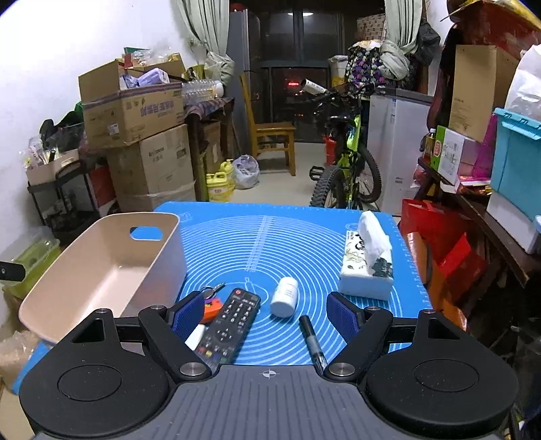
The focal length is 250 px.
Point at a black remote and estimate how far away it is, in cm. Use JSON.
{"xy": [233, 321], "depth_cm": 35.5}
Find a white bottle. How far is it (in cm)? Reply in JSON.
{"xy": [284, 296], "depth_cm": 37.2}
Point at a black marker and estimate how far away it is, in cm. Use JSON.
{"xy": [310, 337], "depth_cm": 33.2}
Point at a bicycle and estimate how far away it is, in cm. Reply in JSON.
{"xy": [348, 162], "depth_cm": 107.3}
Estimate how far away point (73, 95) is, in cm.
97.9
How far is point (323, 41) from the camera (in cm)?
231.9
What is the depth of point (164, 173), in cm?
112.6
